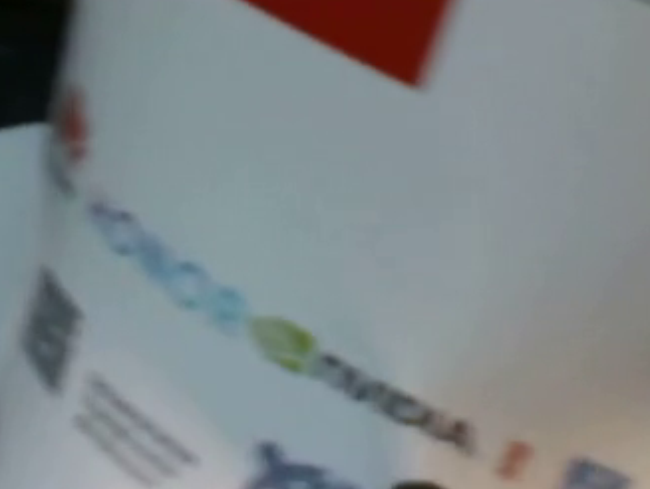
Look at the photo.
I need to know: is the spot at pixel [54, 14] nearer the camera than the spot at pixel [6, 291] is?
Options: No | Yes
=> Yes
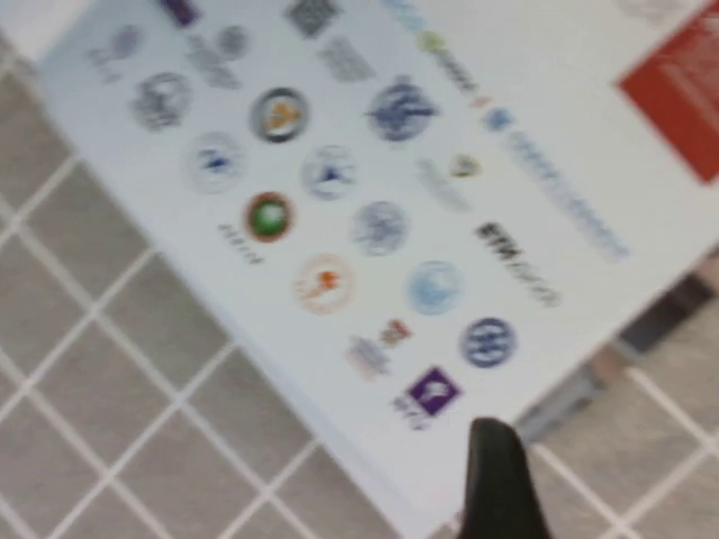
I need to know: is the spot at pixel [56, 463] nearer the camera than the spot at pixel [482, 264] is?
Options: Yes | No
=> No
